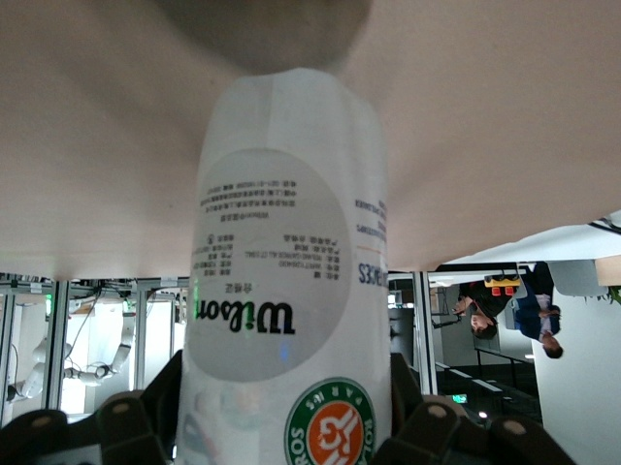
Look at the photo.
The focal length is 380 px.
Please report the distance between the lens and the white Wilson ball can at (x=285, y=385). [cm] No need to be exact. Reply in plain English.
The estimated depth of the white Wilson ball can from the camera is 11 cm.
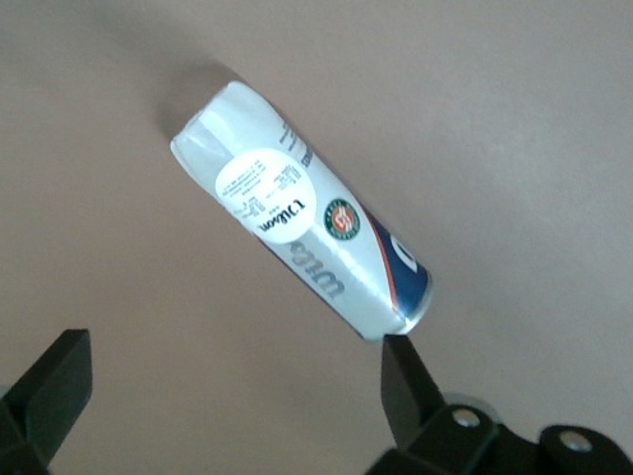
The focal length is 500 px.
Please report the distance between the lens and the can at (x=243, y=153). [cm] No need to be exact. Reply in plain English.
The estimated depth of the can from the camera is 32 cm.
